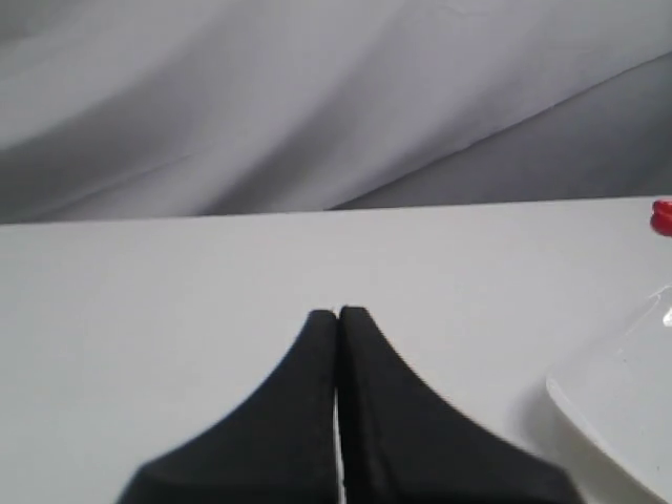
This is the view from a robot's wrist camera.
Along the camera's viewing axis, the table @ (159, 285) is 15.0 inches out.
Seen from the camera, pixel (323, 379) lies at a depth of 3.3 inches.
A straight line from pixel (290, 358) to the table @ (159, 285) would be 12.4 inches long.
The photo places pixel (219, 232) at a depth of 18.0 inches.
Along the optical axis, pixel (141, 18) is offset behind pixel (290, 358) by 13.8 inches.
